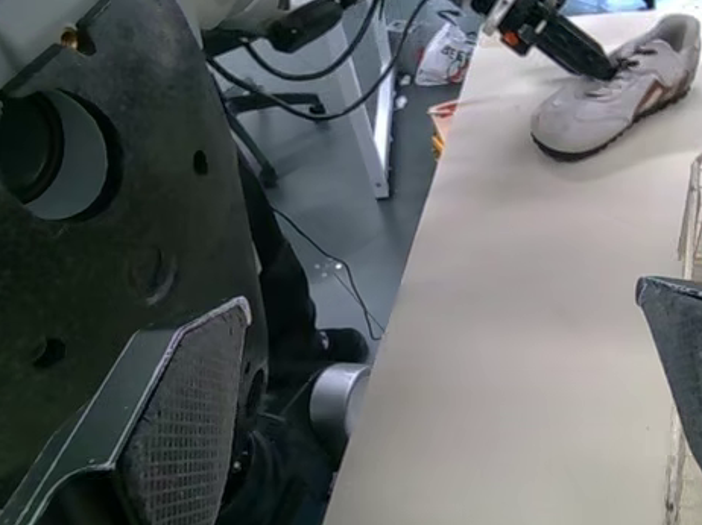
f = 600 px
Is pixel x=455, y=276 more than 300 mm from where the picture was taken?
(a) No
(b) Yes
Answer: (b) Yes
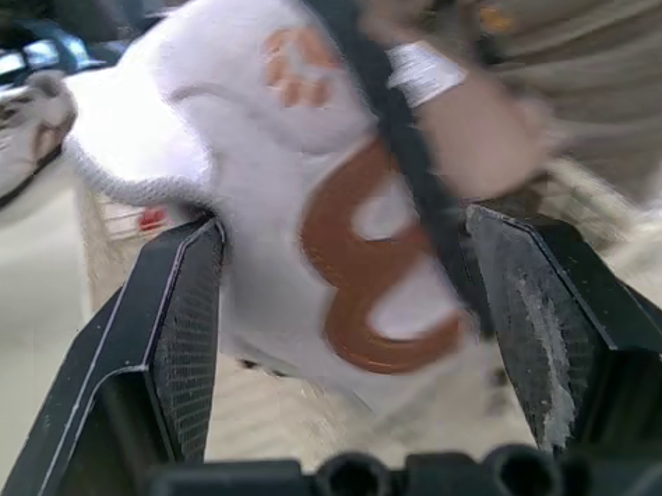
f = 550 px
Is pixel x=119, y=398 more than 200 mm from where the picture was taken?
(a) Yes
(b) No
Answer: (b) No
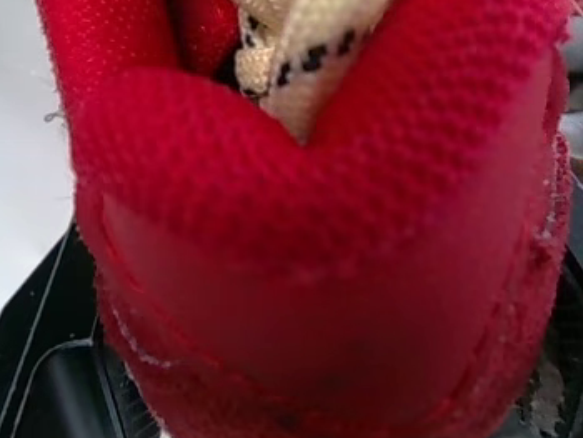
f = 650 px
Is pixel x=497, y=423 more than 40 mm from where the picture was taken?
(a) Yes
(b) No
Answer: (a) Yes
